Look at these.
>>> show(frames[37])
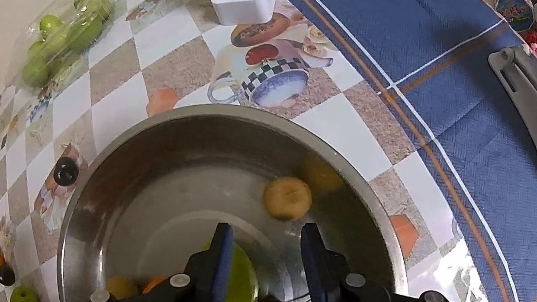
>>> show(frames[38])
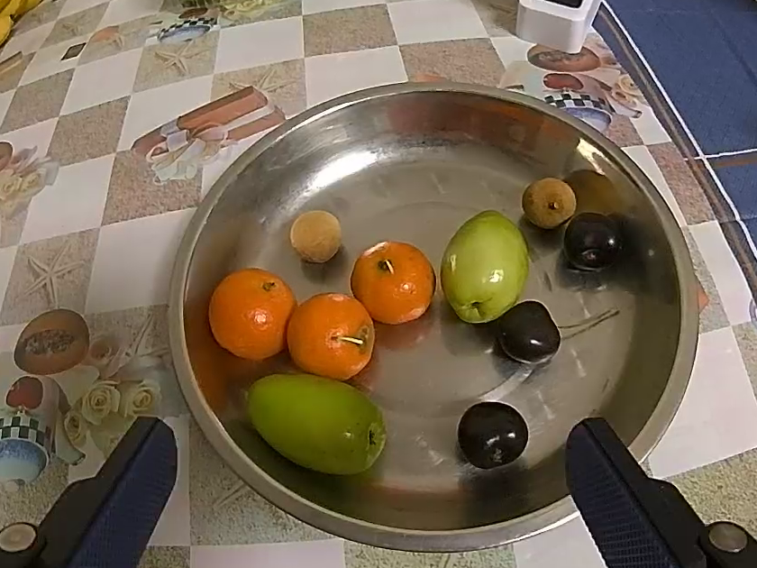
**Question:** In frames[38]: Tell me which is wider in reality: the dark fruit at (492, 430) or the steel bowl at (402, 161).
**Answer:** The steel bowl.

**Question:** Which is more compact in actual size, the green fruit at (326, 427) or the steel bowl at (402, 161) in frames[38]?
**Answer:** The green fruit.

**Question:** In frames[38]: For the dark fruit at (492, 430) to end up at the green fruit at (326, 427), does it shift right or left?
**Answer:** Left.

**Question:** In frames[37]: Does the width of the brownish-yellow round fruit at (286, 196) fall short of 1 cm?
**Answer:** No.

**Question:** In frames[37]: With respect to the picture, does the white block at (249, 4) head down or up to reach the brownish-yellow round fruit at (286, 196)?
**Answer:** Down.

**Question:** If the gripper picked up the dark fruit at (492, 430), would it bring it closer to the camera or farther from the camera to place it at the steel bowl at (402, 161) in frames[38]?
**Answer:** Farther.

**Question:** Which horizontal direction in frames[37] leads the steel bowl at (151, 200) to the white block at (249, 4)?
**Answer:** Right.

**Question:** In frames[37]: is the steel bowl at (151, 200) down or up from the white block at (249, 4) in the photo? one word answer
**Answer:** Down.

